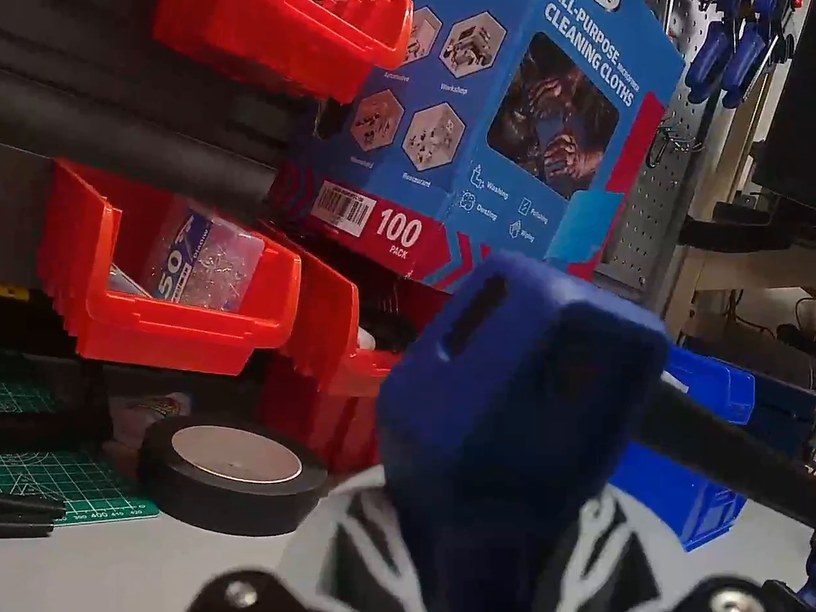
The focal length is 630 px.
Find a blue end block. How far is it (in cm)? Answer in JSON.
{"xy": [517, 375], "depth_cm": 7.9}
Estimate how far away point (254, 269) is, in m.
0.34
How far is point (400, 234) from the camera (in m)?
0.36
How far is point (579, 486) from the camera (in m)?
0.09
